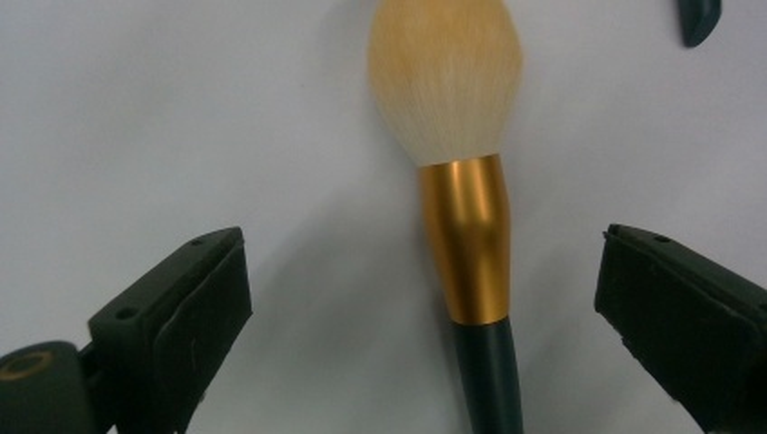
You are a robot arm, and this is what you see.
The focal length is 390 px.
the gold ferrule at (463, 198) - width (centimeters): 2.1
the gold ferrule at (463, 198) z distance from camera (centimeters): 9.9
